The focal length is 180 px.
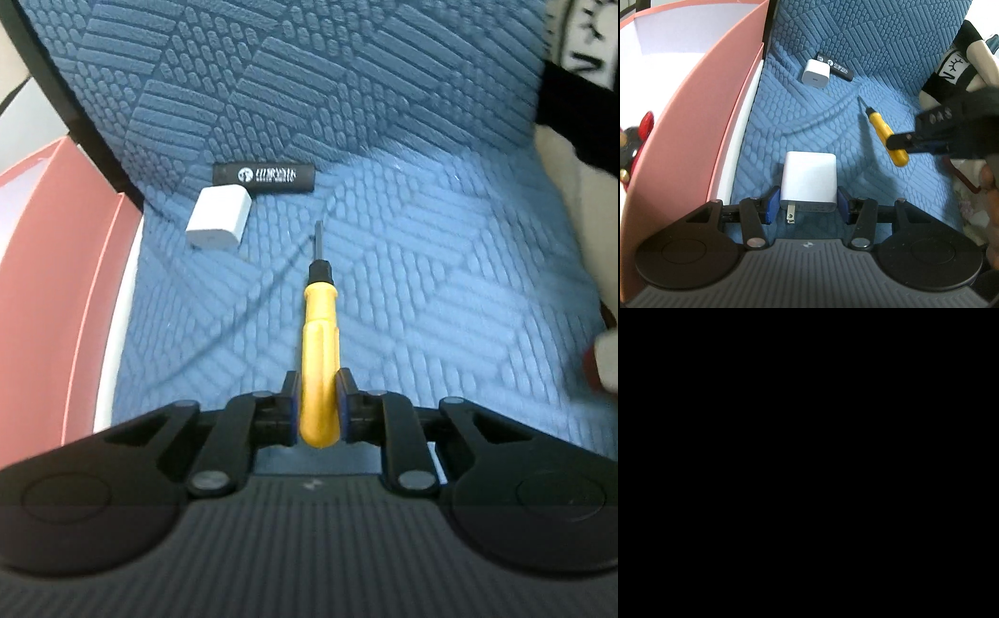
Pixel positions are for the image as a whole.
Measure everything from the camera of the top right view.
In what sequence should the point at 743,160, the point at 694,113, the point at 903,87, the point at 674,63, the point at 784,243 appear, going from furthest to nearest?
the point at 903,87 → the point at 674,63 → the point at 743,160 → the point at 694,113 → the point at 784,243

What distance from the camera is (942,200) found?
0.786ft

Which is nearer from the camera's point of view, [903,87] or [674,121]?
[674,121]

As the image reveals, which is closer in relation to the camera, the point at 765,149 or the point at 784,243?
the point at 784,243

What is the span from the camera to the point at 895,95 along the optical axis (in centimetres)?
35.6

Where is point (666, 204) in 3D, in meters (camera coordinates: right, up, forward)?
(-0.069, -0.027, 0.061)

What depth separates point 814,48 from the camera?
0.966ft

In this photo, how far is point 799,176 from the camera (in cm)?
14.5

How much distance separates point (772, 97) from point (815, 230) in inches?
7.55

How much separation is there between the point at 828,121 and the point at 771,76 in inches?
4.89

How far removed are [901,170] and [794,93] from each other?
0.669 feet

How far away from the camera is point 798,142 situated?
0.224 m

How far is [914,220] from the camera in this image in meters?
0.076

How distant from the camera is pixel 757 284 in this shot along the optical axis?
0.040 m

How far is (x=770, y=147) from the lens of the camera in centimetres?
20.9

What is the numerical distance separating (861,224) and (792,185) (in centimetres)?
7.6

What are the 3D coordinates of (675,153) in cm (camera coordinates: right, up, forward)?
(-6.8, -0.2, 7.0)

